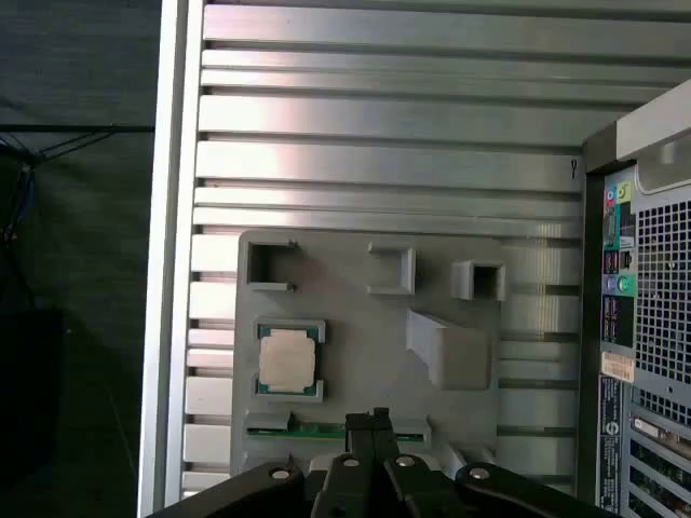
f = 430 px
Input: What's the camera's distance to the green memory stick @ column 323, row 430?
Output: 0.331 m
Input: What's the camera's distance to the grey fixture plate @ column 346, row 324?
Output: 0.345 m
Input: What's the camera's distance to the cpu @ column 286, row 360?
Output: 0.329 m
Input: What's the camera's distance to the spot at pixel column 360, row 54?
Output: 0.358 m
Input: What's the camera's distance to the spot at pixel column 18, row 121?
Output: 1.215 m
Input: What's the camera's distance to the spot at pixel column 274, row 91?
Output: 0.358 m
